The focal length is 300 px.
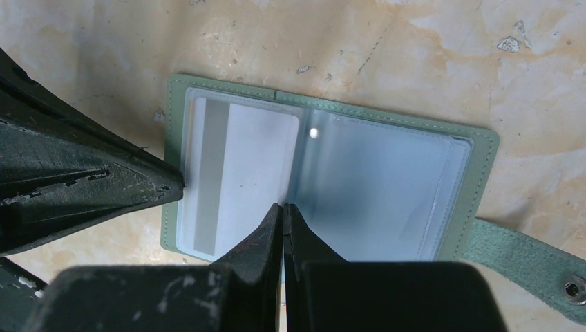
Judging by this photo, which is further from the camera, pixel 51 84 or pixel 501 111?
pixel 51 84

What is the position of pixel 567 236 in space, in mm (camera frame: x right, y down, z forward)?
(122, 30, 131)

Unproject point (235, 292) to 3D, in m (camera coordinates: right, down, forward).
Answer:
(-0.007, 0.015, 0.037)

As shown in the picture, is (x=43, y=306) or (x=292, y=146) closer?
(x=43, y=306)

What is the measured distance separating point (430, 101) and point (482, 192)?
1.87 inches

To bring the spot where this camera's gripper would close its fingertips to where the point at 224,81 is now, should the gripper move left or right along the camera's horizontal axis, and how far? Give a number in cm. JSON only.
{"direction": "left", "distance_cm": 3.1}

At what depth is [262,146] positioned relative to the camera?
150 mm

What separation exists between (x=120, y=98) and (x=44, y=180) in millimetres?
65

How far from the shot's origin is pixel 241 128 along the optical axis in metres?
0.151

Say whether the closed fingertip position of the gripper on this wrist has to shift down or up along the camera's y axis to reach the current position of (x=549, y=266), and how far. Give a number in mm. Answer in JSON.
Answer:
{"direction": "down", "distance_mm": 20}

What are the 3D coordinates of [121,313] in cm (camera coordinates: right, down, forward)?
(-1.8, 1.5, 3.0)

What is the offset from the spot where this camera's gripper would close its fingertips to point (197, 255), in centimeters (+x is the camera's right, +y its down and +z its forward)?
(-5.3, 3.2, 2.9)

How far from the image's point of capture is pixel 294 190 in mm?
153

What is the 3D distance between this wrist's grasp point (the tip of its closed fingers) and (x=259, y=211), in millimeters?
17

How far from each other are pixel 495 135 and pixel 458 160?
1.8 cm

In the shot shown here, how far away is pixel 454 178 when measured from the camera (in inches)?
5.28

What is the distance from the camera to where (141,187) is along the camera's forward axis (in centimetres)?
14.3

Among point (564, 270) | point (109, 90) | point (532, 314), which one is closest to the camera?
point (564, 270)

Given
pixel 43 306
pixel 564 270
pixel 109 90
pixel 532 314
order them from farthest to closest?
1. pixel 109 90
2. pixel 532 314
3. pixel 564 270
4. pixel 43 306

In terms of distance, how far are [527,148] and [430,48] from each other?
6.0 centimetres

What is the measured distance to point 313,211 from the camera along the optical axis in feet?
0.502

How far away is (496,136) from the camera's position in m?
0.128

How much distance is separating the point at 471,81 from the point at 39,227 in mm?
199

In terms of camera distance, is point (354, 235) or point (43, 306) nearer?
point (43, 306)

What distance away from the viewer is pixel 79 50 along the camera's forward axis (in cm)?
17.0

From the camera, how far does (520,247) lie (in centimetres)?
12.8
